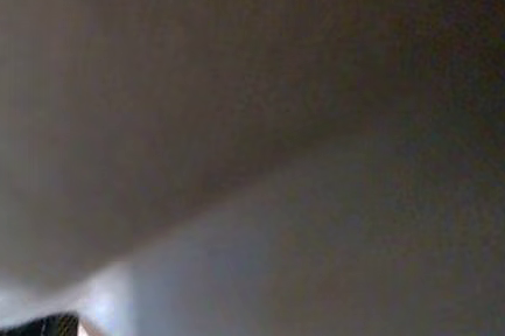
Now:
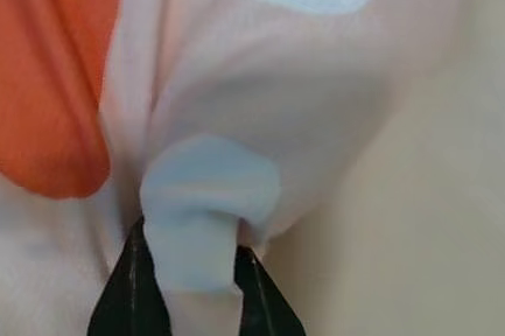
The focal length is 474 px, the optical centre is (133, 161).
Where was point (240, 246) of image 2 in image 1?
on the gripper
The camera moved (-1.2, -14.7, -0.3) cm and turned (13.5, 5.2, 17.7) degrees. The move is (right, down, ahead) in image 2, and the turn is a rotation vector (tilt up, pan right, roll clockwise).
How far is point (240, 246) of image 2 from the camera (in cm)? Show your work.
Same point in image 1: it moves with the camera, so can't triangulate
Estimated depth ~ 7.7 cm
